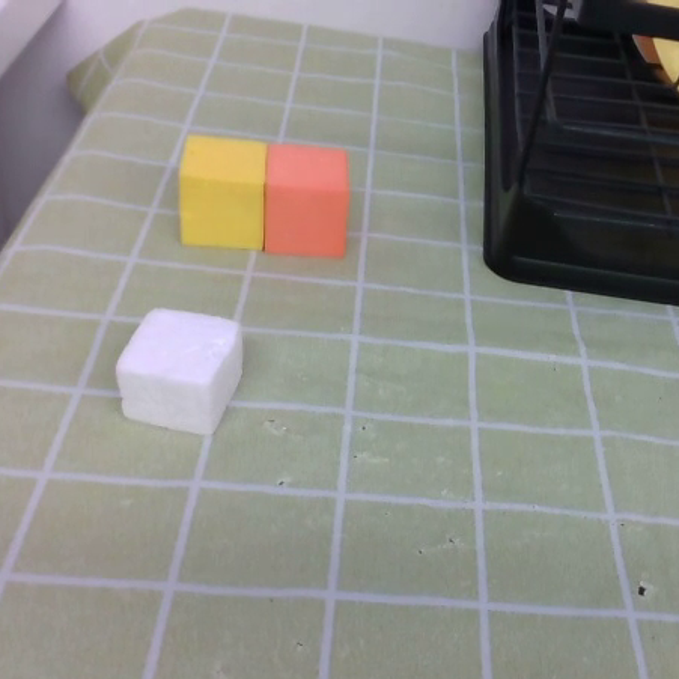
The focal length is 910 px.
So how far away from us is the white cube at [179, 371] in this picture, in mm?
319 mm, roughly.

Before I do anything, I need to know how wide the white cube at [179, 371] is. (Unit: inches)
Something like 1.7 in.

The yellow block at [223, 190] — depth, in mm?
About 399 mm from the camera.

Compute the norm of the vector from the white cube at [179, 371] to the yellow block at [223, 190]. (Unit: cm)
11.4 cm

